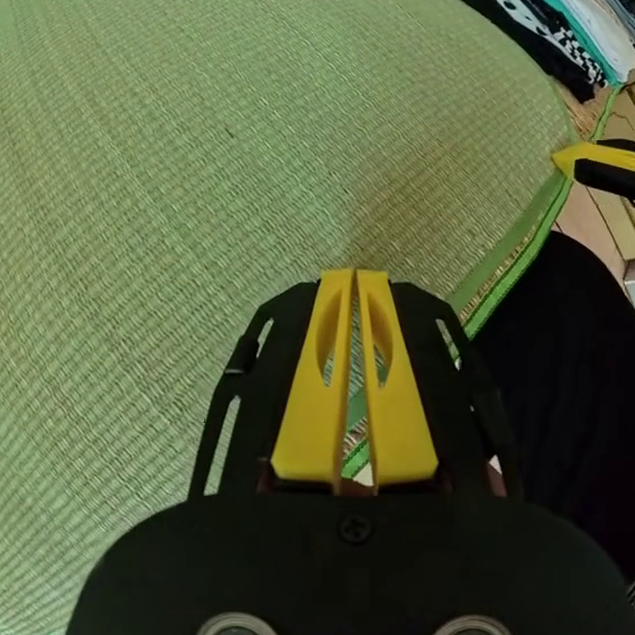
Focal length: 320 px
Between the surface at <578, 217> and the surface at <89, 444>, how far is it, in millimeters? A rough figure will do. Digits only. 1645
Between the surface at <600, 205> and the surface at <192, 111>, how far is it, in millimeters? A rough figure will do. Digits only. 1707
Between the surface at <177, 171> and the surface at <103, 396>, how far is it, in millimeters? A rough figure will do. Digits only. 147
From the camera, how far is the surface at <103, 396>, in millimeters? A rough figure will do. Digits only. 168
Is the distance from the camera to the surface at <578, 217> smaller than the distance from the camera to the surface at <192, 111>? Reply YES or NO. NO
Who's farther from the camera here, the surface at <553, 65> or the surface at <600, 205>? surface at <600, 205>
